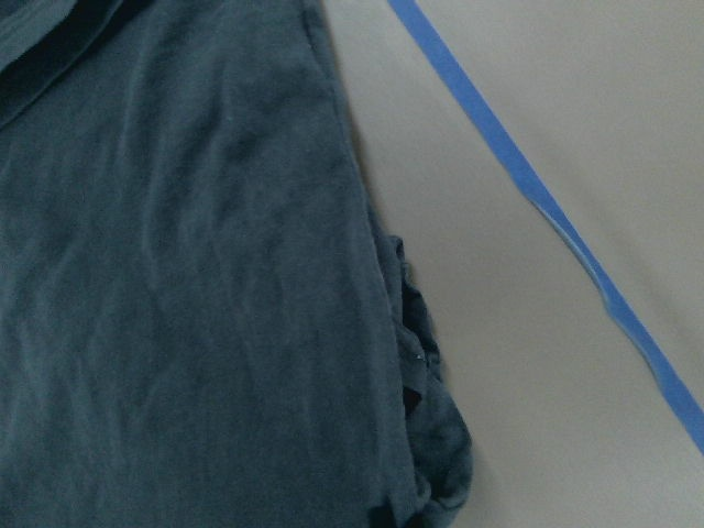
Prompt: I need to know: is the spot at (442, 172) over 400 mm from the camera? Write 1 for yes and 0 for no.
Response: 0

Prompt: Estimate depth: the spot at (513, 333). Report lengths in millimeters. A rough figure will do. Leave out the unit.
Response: 224

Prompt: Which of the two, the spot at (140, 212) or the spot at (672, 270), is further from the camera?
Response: spot at (140, 212)

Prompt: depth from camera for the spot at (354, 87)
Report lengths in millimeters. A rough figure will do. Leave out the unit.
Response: 229

